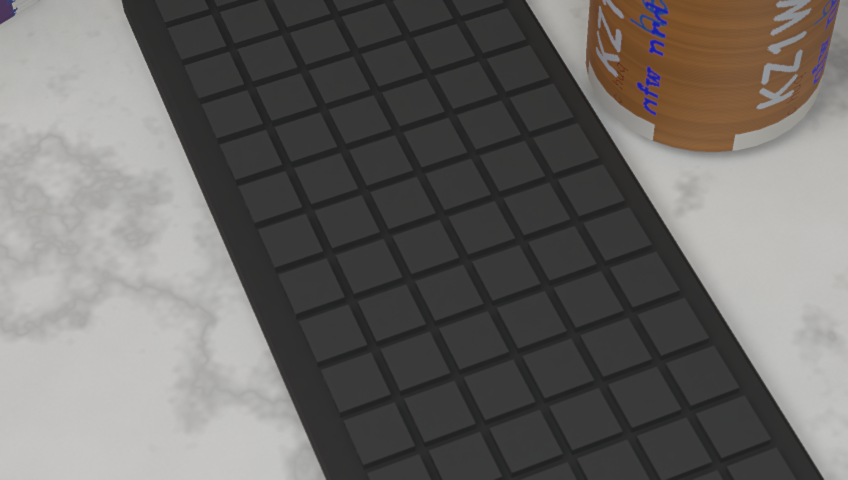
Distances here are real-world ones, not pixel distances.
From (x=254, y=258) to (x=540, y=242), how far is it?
0.090 meters

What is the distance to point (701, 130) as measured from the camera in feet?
1.932

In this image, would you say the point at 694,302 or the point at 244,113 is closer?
the point at 694,302

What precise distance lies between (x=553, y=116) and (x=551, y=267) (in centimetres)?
6.1

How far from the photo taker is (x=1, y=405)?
0.551 metres

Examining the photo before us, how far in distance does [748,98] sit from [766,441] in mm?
119

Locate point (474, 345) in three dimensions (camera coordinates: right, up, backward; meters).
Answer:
(0.015, -0.032, -0.540)

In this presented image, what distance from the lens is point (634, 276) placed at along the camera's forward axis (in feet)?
1.817

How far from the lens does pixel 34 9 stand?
652 millimetres

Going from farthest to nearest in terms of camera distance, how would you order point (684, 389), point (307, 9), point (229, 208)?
point (307, 9)
point (229, 208)
point (684, 389)

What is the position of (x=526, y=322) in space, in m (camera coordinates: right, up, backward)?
(0.031, -0.025, -0.544)

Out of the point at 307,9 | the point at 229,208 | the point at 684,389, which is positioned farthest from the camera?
the point at 307,9

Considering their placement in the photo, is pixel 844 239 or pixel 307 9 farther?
pixel 307 9

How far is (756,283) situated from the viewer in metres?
0.572

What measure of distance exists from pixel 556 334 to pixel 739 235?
0.265ft

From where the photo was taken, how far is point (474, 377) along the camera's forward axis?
533 millimetres

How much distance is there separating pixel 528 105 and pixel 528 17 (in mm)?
43

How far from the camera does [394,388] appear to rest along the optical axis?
1.755ft

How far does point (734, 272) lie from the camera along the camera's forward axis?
1.886 feet

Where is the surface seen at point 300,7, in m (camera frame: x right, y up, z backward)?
(-0.043, 0.081, -0.626)

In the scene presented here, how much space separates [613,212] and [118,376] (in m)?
0.163

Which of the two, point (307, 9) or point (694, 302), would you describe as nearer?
point (694, 302)

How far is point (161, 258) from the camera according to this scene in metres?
0.583
